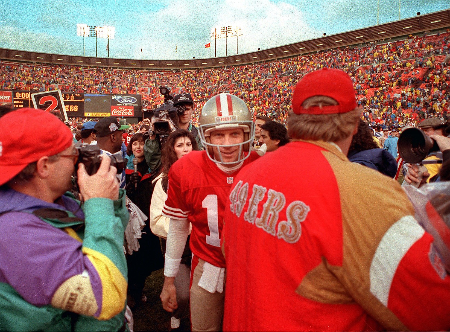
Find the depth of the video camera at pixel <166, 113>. Close to 245.8 centimetres.
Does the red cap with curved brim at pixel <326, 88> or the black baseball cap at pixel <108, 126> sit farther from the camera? The black baseball cap, it's more distant.
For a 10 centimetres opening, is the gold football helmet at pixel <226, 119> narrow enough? no
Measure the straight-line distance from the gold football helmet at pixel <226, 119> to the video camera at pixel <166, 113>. 107.7 centimetres or so.
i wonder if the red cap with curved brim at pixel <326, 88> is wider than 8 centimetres yes
